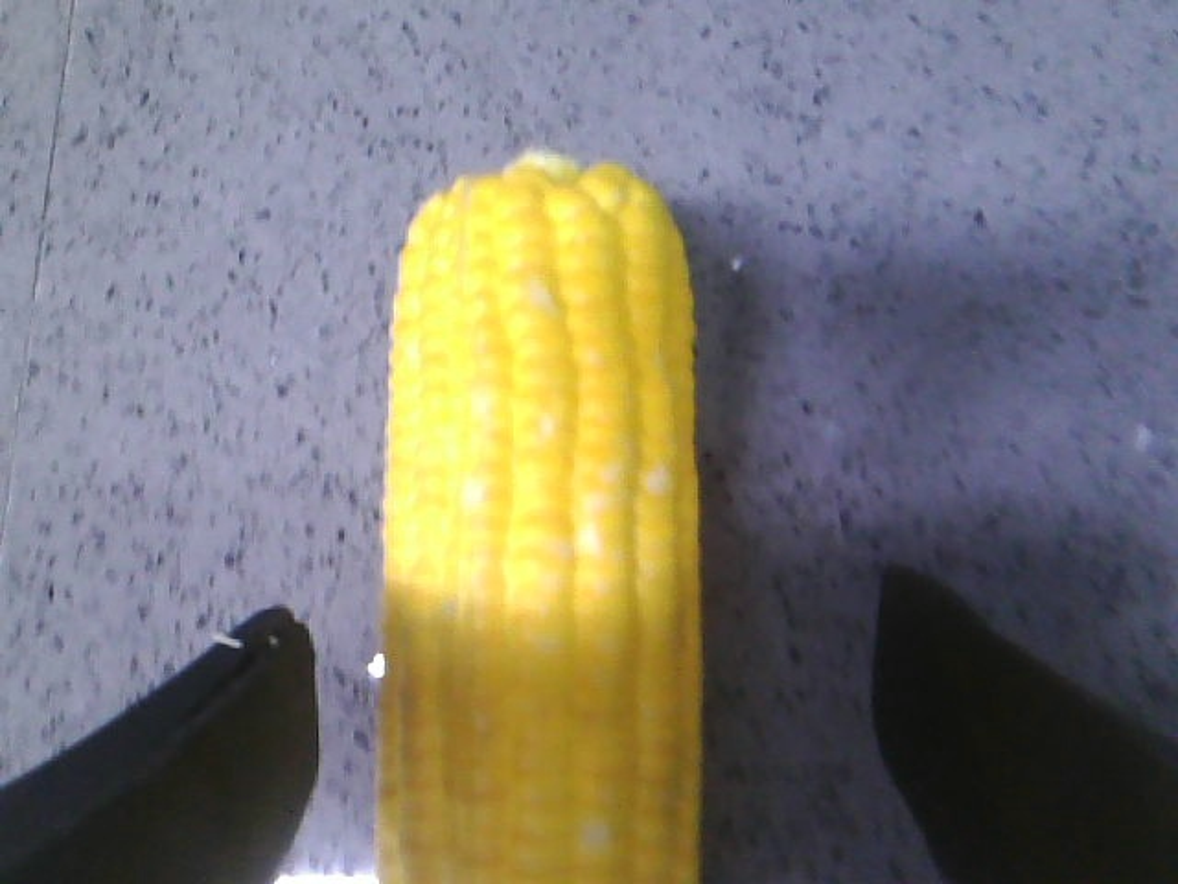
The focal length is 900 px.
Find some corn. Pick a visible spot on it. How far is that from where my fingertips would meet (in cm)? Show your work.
Where the fingertips would meet: pixel (606, 669), depth ≈ 11.7 cm
Corn: pixel (542, 691), depth ≈ 12.3 cm
Forward = object depth − fingertip depth = 12.3 − 11.7 = 0.6 cm
Right of the fingertips ≈ -0.9 cm
Down from the fingertips ≈ 0.5 cm
Distance = √(forward² + right² + down²) = √(0.6² + (-0.9)² + 0.5²) = 1.2 cm
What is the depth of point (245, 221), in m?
0.197
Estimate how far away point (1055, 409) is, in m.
0.170
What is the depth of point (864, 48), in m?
0.191
